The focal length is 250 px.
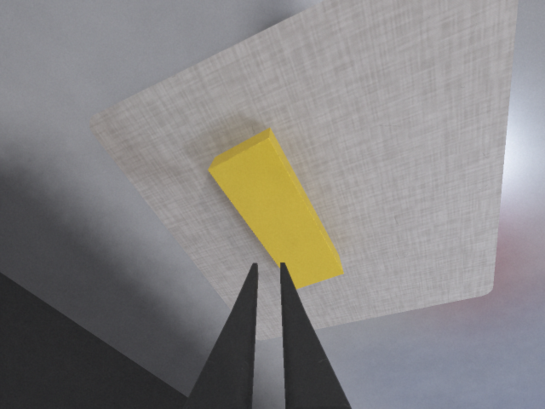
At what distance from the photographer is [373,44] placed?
13.5 centimetres

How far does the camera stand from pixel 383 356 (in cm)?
31.1

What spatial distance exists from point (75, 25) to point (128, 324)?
0.928 feet

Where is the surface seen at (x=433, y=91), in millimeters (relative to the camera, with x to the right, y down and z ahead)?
(94, -66, 147)

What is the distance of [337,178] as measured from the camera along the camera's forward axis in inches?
7.04

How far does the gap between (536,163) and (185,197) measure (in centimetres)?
24.8

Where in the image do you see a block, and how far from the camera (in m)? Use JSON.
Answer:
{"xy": [277, 208], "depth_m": 0.167}

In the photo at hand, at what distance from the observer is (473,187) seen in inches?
7.07

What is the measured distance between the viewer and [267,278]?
0.24m

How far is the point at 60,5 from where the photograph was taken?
0.13 meters

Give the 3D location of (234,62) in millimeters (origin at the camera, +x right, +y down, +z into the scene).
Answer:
(-21, -80, 142)

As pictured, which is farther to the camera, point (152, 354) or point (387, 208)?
point (152, 354)

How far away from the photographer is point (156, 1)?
130 millimetres

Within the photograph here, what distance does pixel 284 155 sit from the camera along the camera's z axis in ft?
0.55

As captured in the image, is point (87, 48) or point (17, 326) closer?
point (87, 48)

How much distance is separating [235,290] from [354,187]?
0.15 metres

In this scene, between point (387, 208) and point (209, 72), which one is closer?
point (209, 72)

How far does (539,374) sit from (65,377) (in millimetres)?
727
